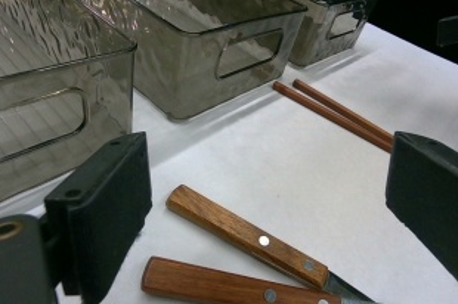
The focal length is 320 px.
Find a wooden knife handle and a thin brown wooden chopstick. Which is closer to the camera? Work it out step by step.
Wooden knife handle: pixel (188, 204), depth ≈ 18.7 cm
Thin brown wooden chopstick: pixel (279, 86), depth ≈ 32.3 cm
Compare the depths: 18.7 < 32.3
Closer: wooden knife handle
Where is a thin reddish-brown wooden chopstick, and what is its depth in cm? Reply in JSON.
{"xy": [302, 86], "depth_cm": 33.3}
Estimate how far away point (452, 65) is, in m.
0.512
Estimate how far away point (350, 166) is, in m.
0.262
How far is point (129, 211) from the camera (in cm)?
8.1
